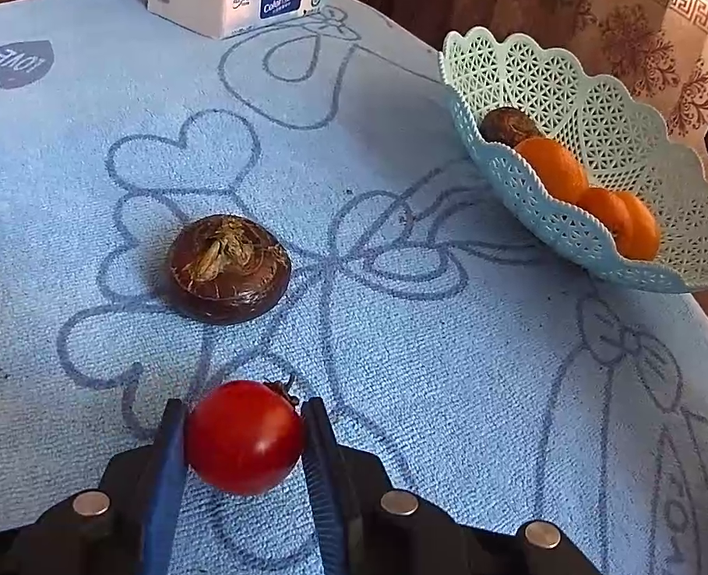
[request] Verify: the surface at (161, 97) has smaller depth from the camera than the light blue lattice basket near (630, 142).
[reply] Yes
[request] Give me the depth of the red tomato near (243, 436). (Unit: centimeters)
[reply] Depth: 10.4 cm.
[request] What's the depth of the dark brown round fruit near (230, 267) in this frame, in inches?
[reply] It's roughly 5.8 in from the lens.
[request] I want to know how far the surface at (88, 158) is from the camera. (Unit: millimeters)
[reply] Roughly 188 mm from the viewpoint.
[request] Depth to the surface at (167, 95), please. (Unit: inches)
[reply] The depth is 9.2 in.
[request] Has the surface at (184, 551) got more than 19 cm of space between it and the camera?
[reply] No
